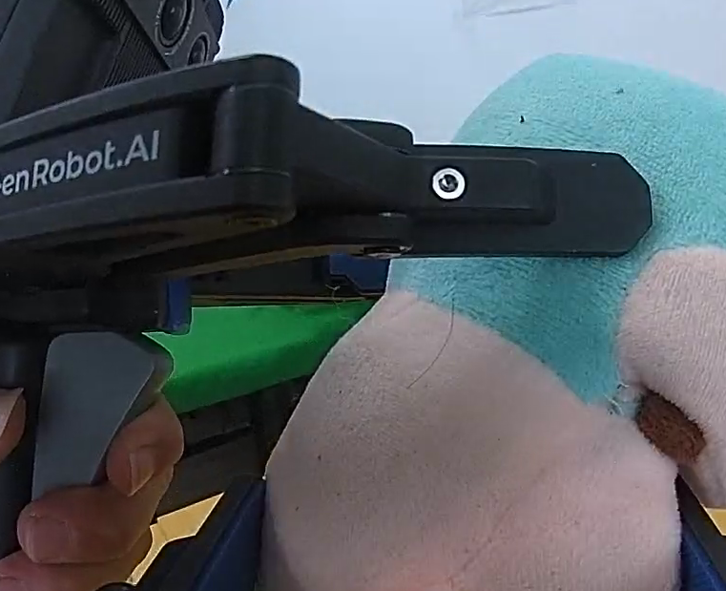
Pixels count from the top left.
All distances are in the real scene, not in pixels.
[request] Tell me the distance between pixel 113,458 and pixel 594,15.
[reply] 102.5 centimetres.
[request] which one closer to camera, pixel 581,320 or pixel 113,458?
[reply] Pixel 581,320.
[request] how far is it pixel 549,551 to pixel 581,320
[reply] 3.7 centimetres.
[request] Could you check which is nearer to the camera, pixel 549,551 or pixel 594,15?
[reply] Pixel 549,551.
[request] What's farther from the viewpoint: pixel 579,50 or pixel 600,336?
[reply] Pixel 579,50.
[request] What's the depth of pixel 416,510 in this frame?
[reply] 8.9 centimetres.
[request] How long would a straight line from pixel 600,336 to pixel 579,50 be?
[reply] 101.2 centimetres.
